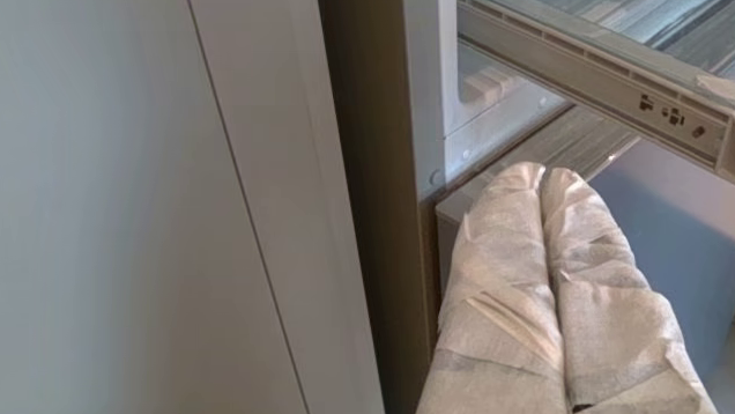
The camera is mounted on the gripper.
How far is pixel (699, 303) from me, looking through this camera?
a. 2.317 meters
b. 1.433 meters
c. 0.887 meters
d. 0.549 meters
c
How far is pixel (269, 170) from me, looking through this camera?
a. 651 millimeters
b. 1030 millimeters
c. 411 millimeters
c
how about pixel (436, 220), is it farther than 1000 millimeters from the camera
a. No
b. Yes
a
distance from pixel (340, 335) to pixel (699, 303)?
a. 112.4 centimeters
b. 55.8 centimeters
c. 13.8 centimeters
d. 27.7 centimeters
b
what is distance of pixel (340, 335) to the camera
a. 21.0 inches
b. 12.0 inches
a
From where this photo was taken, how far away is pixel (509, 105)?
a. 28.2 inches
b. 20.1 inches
b
